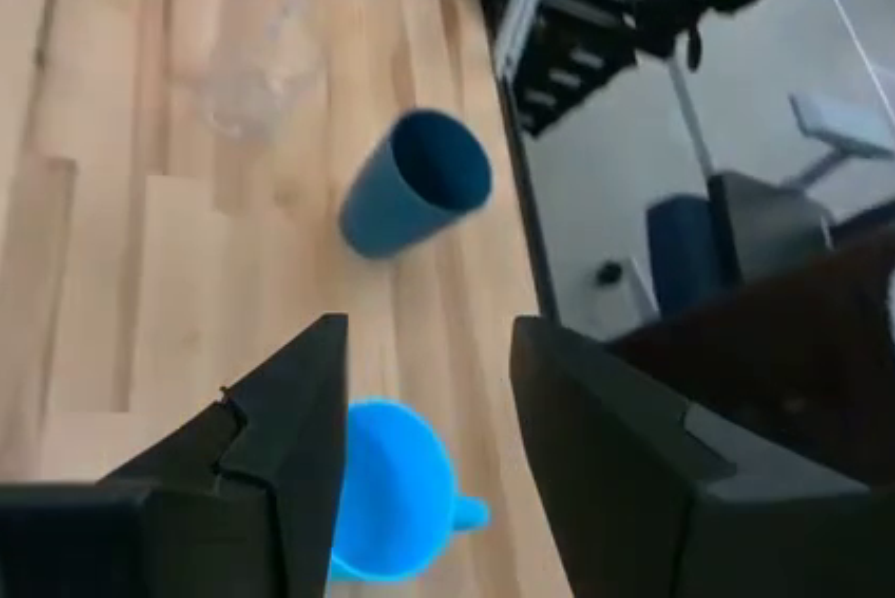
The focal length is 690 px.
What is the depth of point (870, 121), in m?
1.317
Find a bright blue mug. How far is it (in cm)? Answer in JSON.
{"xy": [404, 510], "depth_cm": 37.8}
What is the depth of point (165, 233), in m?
0.435
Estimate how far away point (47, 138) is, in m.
0.423
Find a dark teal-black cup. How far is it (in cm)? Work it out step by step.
Pixel: (381, 218)
Opposite edges: (354, 248), (470, 132)
Size in pixels = sqrt((470 - 354)^2 + (248 - 132)^2) = 164 px
Actual size: about 11.6 cm
Depth = focal length * actual size / size in pixels = 690 * 11.6 / 164 = 48.8 cm
